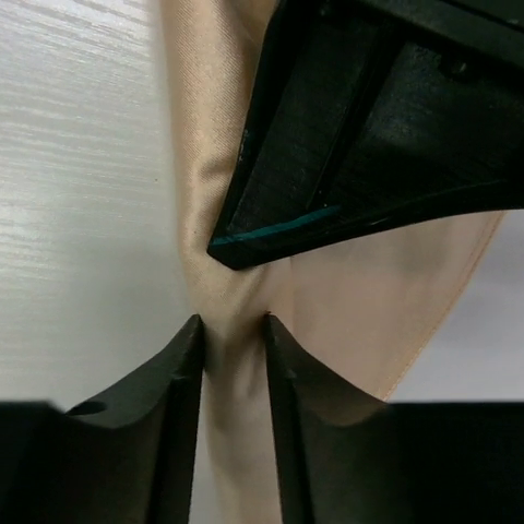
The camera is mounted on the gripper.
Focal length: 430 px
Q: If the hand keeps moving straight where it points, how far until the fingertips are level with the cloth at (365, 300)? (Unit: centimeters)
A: 2.3 cm
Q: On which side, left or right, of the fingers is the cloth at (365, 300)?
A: right
